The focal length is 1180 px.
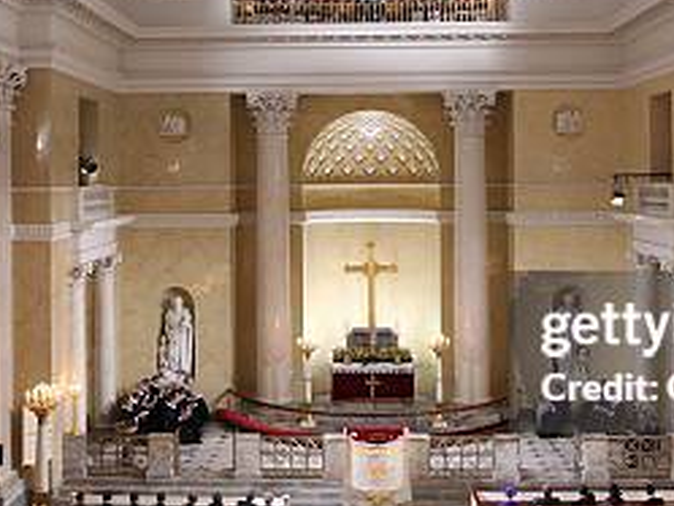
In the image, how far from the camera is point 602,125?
82.0 feet

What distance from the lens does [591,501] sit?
709 inches

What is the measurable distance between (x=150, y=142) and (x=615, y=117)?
10.1 meters

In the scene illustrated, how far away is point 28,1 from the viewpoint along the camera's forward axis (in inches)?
759

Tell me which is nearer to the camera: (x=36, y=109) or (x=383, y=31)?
(x=36, y=109)

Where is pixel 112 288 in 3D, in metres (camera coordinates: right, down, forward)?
(-4.65, 0.71, 24.56)

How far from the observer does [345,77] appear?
25.1 metres

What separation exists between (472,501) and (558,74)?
9879 mm

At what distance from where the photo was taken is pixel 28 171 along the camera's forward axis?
64.3ft

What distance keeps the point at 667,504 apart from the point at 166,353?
11586 millimetres

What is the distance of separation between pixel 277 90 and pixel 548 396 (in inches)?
339

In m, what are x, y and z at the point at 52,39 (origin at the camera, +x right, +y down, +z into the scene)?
(-4.74, -3.58, 19.51)

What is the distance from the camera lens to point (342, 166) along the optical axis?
28.0 meters

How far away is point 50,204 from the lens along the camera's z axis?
19621 millimetres

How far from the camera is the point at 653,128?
2321cm

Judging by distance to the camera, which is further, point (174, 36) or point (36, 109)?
point (174, 36)

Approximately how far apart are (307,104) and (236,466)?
9086 mm

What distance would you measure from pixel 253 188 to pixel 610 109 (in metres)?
8.12

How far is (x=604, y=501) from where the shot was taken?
18391 mm

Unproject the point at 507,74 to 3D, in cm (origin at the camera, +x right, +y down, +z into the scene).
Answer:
(366, -384, 2494)
